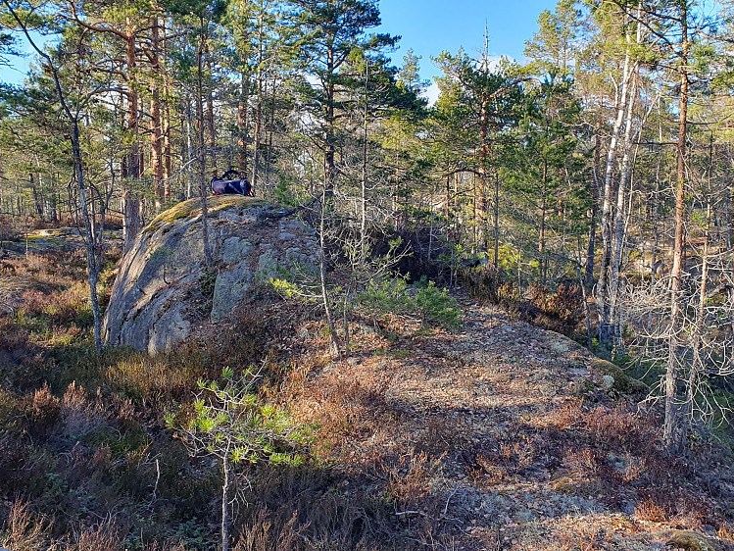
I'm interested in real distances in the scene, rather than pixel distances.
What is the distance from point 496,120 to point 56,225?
3132cm

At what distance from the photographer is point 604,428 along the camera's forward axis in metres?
6.79

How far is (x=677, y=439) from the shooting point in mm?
6700

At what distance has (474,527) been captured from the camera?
4981 millimetres

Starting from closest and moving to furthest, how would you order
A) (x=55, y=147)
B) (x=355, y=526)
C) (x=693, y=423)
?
1. (x=355, y=526)
2. (x=693, y=423)
3. (x=55, y=147)

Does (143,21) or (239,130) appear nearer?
(143,21)

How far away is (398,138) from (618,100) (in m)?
7.19

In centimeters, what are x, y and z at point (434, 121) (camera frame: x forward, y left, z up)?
(1497, -237, 537)

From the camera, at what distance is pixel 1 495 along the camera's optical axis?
385 centimetres

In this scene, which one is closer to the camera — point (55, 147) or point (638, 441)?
point (638, 441)

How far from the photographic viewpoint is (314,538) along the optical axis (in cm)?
439

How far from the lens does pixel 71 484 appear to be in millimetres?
4368

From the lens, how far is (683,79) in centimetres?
742

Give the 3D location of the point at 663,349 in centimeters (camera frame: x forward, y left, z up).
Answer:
(662, -463, -115)

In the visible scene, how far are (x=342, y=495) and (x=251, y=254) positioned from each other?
6.76 m

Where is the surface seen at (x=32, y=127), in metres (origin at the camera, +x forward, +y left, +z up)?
(15.26, 11.60, 5.12)

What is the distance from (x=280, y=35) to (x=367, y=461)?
17.0 m

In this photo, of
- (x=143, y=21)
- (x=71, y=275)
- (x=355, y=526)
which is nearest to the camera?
(x=355, y=526)

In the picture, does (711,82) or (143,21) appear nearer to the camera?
(711,82)

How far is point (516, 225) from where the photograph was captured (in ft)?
51.9

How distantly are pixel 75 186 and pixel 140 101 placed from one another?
739 cm

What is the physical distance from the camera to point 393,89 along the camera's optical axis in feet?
50.8

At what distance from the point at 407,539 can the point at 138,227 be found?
17.6 metres
